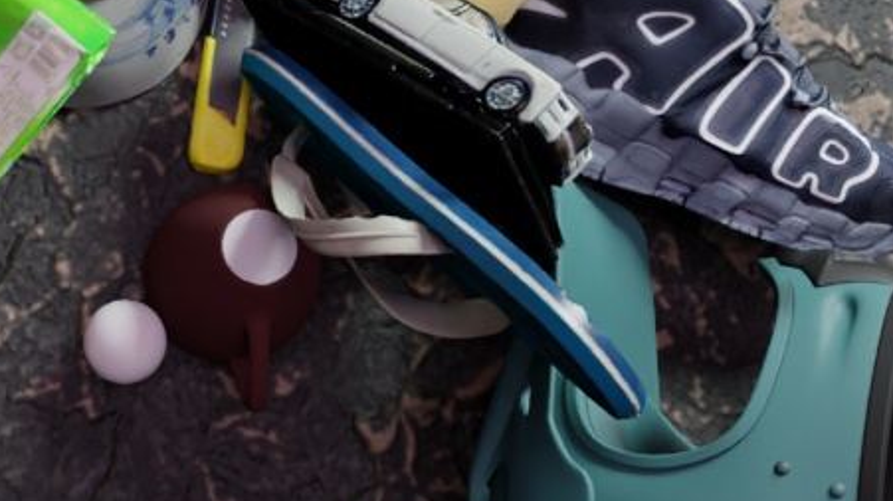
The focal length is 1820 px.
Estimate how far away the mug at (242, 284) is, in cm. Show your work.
Edge pixels: (162, 221), (294, 335)
Real size across the view ≈ 8.4 cm
Size in pixels = √((294 − 162)² + (335 − 221)²) = 174 px
Distance = focal length × real size / size in pixels = 1820 × 8.4 / 174 = 87.9 cm
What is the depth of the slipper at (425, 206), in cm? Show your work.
Edge pixels: (246, 53), (647, 402)
Real size across the view ≈ 24.1 cm
Size in pixels = √((647 − 246)² + (402 − 53)²) = 532 px
Distance = focal length × real size / size in pixels = 1820 × 24.1 / 532 = 82.4 cm
